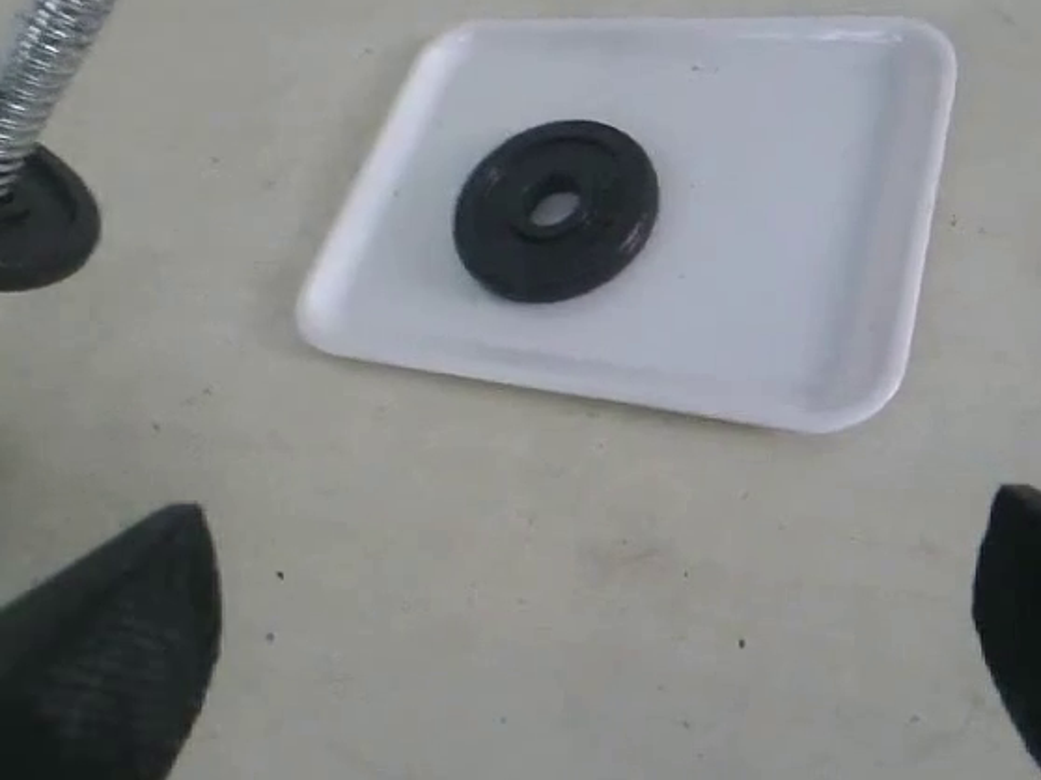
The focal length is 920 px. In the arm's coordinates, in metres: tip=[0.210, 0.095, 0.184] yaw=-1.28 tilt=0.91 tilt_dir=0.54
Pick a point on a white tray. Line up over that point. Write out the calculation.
White tray: at (790, 131)
Going straight down, the gripper lands at: (772, 726)
Gap right in the image ≈ 0.028 m
Gap up in the image ≈ 0.232 m
Image right, in the arm's axes = (cos(yaw), sin(yaw)) = (cos(-1.28), sin(-1.28)) = (0.287, -0.958)
Image up, in the arm's axes = (-sin(yaw), cos(yaw)) = (0.958, 0.287)
Move = gap right × image right + gap up × image up = 0.028 × (0.287, -0.958) + 0.232 × (0.958, 0.287) = (0.230, 0.040) m
New position = tip + move = (0.210, 0.095) + (0.230, 0.040) = (0.440, 0.135) m
Distance to move = √(0.230² + 0.040²) = 0.233 m
Lined up to begin with (within 0.02 m)? 0.233 ≥ 0.02, so no
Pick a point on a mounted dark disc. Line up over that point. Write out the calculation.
Mounted dark disc: at (556, 209)
Going straight down, the gripper lands at: (772, 726)
Gap right in the image ≈ -0.075 m
Gap up in the image ≈ 0.208 m
Image right, in the arm's axes = (cos(yaw), sin(yaw)) = (cos(-1.28), sin(-1.28)) = (0.287, -0.958)
Image up, in the arm's axes = (-sin(yaw), cos(yaw)) = (0.958, 0.287)
Move = gap right × image right + gap up × image up = -0.075 × (0.287, -0.958) + 0.208 × (0.958, 0.287) = (0.178, 0.132) m
New position = tip + move = (0.210, 0.095) + (0.178, 0.132) = (0.388, 0.227) m
Distance to move = √(0.178² + 0.132²) = 0.222 m
Lined up to begin with (within 0.02 m)? 0.222 ≥ 0.02, so no
